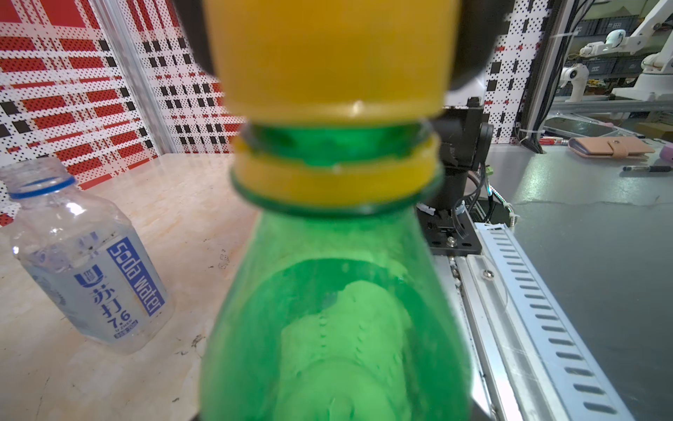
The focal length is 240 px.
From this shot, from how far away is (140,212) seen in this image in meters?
0.434

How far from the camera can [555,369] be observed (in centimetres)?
18.7

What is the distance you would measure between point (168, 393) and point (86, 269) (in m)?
0.108

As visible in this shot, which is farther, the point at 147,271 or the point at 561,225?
the point at 561,225

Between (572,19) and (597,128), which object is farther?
(597,128)

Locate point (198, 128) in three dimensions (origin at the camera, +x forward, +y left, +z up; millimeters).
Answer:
(726, 437, 227)

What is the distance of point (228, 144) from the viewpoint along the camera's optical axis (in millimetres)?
733

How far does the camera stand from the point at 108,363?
0.209 metres

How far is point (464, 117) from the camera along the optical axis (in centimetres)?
26.1

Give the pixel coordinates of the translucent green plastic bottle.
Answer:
[328,310]

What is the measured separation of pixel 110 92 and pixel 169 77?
0.469 feet

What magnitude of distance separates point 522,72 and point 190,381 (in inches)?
30.04

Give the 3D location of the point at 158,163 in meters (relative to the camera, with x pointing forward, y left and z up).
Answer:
(0.665, 0.513, 0.117)

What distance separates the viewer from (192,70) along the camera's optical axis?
64.5cm

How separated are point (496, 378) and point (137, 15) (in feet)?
3.147

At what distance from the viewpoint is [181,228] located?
0.380 m

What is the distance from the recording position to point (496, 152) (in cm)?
56.9

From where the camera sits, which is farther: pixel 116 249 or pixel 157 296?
pixel 157 296
